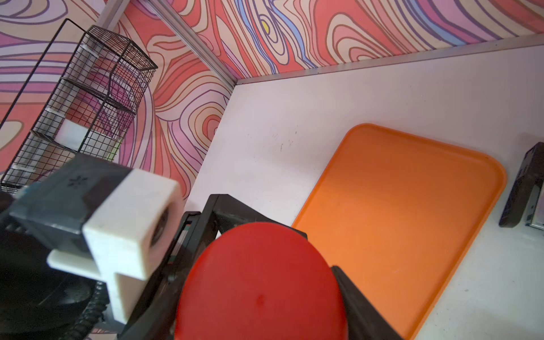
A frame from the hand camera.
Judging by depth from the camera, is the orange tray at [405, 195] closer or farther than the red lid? farther
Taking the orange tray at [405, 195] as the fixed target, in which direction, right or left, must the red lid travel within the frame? right
